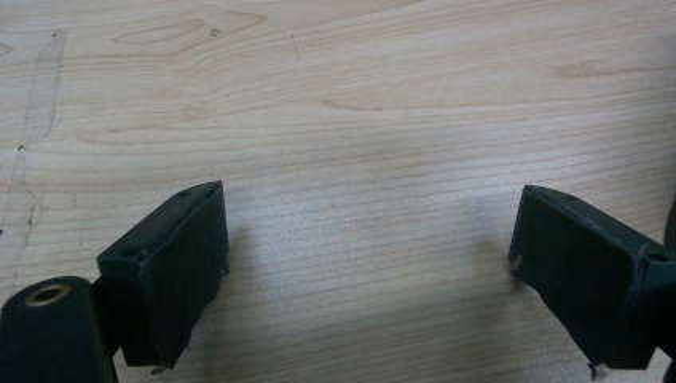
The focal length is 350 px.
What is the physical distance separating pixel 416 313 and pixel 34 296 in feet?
0.353

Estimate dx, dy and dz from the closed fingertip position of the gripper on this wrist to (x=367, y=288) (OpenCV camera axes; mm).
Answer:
(1, 28, 14)

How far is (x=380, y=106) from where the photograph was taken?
15.3 centimetres

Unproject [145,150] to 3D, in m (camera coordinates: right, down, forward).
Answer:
(-0.082, -0.017, 0.146)

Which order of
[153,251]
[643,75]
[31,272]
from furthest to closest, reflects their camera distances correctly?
[643,75] → [31,272] → [153,251]

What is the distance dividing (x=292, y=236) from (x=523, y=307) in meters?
0.089

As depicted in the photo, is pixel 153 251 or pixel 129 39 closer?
pixel 153 251

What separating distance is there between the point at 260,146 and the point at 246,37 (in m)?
0.060

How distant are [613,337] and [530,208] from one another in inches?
1.30

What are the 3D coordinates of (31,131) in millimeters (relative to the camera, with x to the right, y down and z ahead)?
(-134, -26, 150)

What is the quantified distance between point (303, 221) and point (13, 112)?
14.0 cm

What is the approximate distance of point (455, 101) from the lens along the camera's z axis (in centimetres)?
15.4

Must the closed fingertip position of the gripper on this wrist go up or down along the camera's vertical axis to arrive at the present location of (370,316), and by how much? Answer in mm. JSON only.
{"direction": "down", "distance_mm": 38}

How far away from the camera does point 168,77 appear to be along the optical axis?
0.159 m

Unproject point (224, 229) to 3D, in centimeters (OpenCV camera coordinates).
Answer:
(-3.2, 1.0, 9.7)

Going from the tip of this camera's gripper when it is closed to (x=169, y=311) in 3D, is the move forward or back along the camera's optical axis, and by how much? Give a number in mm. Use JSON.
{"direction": "back", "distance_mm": 42}

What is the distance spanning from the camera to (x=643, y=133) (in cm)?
14.9

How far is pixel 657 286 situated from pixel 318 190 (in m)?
0.103

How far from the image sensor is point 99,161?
145 mm

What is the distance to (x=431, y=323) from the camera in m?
0.124

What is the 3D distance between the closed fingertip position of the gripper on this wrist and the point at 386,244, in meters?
0.025

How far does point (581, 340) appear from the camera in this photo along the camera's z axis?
3.03 inches

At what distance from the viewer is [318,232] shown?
0.441 ft

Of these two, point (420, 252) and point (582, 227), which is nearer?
point (582, 227)

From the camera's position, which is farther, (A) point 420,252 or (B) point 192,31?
(B) point 192,31

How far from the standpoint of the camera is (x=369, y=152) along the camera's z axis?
0.478 feet

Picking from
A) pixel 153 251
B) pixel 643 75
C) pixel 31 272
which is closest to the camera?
pixel 153 251
